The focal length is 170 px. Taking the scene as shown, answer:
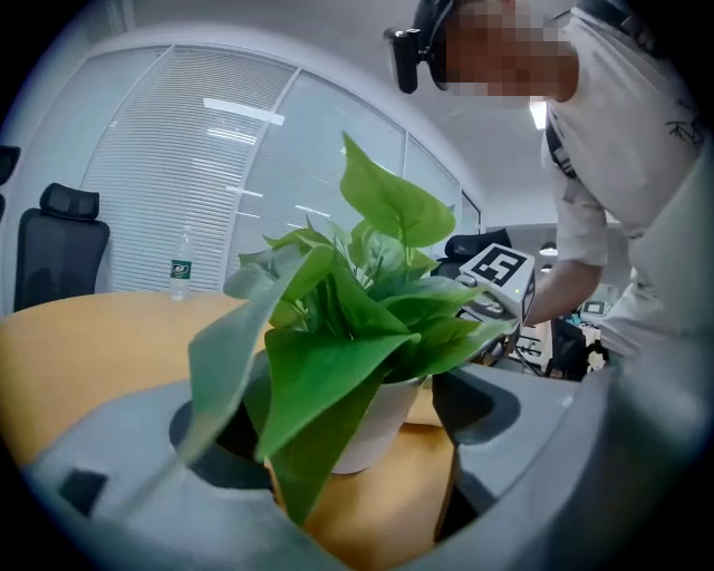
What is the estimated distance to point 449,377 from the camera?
74 mm

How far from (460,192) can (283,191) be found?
2401 mm

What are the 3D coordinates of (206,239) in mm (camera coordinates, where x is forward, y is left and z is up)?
(670, 765, 216)

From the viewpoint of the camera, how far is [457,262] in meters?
0.87

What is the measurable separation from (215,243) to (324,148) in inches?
35.50

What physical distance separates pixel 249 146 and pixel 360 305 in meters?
1.18

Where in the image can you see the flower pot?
(374, 428)

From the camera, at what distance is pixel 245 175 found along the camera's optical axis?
2.406ft

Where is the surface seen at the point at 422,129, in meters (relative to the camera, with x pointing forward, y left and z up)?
(1.532, -0.760, 1.813)

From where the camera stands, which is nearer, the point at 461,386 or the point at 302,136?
the point at 461,386

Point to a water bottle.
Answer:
(181, 279)

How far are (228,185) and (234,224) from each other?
0.23 m

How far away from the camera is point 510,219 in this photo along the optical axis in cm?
222.5

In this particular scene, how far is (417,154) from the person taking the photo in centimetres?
151.9

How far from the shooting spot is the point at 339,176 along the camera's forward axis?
1045mm

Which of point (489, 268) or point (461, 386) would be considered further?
point (489, 268)

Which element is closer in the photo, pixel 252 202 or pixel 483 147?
pixel 252 202

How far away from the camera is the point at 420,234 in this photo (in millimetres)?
114

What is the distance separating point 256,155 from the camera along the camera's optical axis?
743 millimetres
